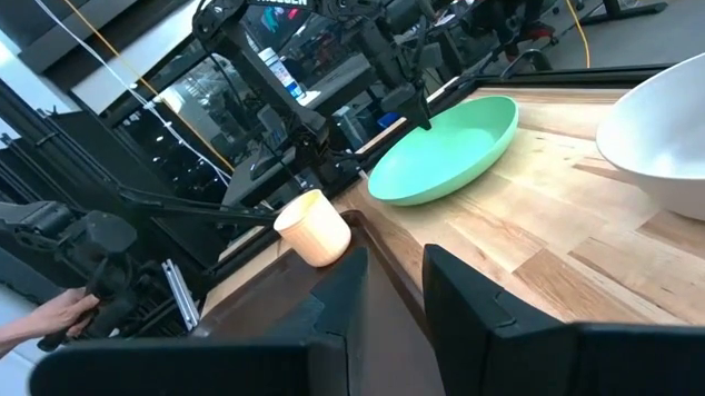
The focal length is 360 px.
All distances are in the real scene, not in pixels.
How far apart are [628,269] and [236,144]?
11.809 feet

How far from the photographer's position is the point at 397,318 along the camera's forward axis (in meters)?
0.365

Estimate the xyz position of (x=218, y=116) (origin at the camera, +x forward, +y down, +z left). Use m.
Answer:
(3.456, -0.784, 1.283)

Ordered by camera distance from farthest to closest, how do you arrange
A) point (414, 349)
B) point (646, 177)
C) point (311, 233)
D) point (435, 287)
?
point (311, 233)
point (414, 349)
point (646, 177)
point (435, 287)

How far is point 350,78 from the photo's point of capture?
42.81 inches

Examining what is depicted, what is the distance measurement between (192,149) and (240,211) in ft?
9.532

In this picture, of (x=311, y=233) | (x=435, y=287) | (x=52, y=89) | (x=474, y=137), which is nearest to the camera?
(x=435, y=287)

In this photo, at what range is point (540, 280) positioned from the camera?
0.980 ft

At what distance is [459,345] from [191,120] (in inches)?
146.98

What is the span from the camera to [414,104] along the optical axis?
2.002ft

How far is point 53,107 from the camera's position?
9.205ft

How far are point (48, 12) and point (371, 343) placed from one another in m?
3.703

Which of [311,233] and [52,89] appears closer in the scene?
[311,233]

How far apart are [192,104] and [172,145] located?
427mm

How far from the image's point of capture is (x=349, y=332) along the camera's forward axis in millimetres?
61

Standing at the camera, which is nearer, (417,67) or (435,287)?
(435,287)

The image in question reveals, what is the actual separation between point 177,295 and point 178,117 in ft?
10.072

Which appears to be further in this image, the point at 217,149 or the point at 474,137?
the point at 217,149

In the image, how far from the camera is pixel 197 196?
352.9cm

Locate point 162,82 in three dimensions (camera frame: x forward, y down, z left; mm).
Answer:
(3217, -1030, 1695)

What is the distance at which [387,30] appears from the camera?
578 mm

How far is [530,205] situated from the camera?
1.246ft

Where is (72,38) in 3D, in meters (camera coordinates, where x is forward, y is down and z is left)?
(2.837, -1.258, 2.205)
